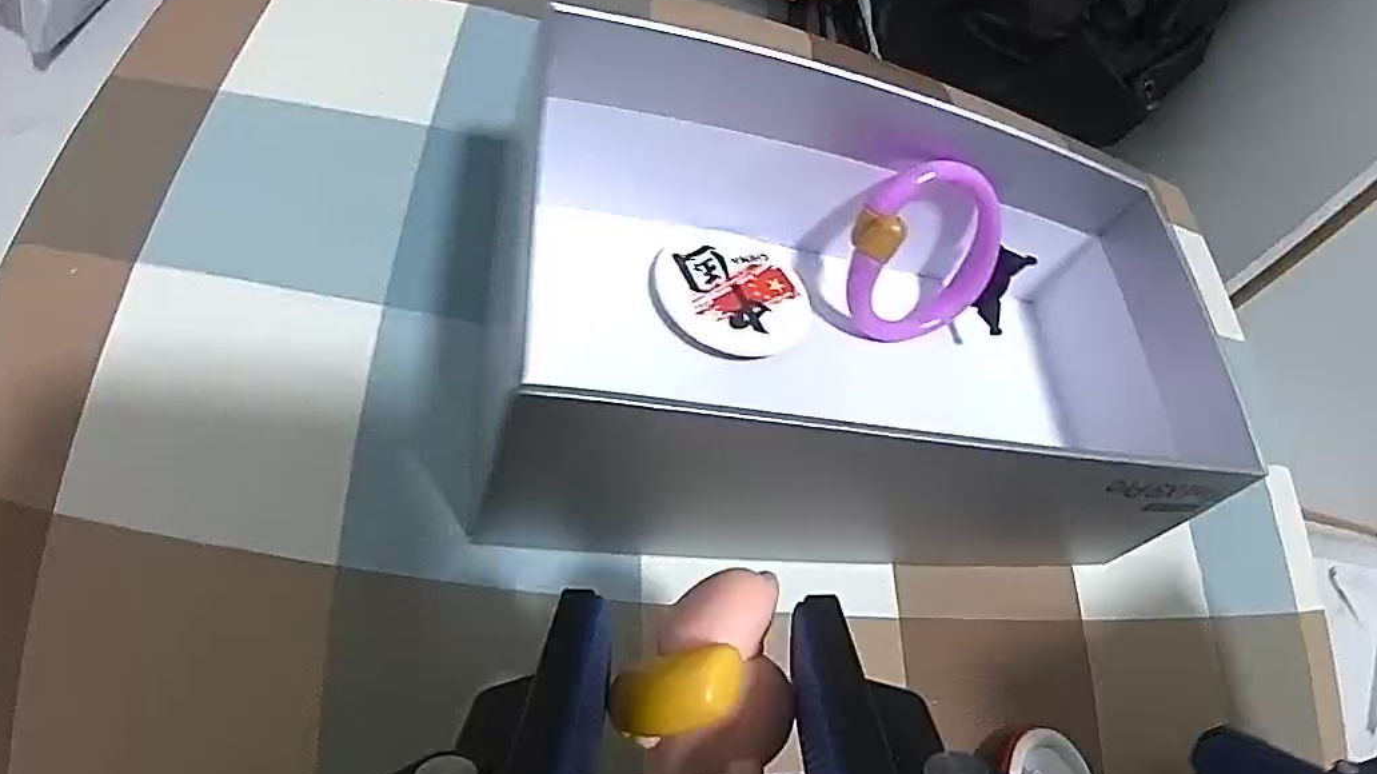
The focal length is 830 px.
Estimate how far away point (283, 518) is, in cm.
14.9
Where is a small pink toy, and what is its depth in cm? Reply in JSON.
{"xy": [731, 673], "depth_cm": 10.5}
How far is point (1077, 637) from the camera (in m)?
0.205
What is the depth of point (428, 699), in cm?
14.4
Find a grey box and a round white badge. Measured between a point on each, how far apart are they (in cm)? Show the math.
Grey box: pixel (831, 493), depth ≈ 14.9 cm
Round white badge: pixel (731, 299), depth ≈ 20.6 cm
Gap across the image ≈ 4.7 cm
Depth gap = 20.6 - 14.9 = 5.7 cm
Total distance = √(gap across the image² + depth gap²) = √(4.7² + 5.7²) = 7.4 cm
